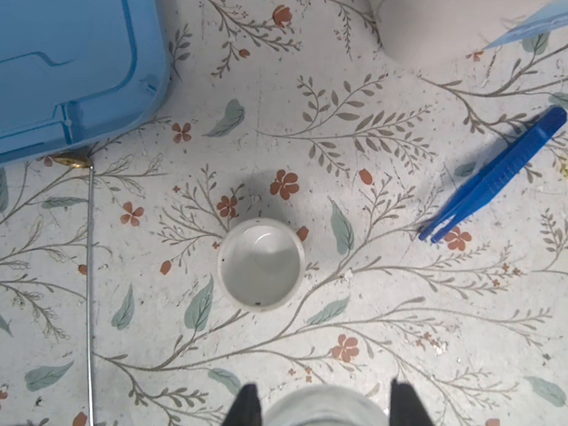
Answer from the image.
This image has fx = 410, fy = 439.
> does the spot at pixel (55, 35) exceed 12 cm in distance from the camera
yes
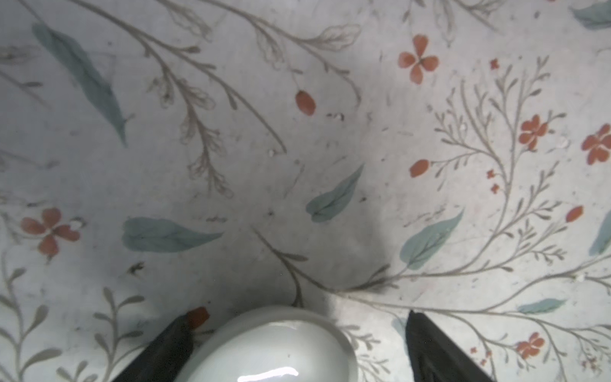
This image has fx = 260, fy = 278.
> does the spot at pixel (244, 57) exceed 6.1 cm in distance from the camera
yes
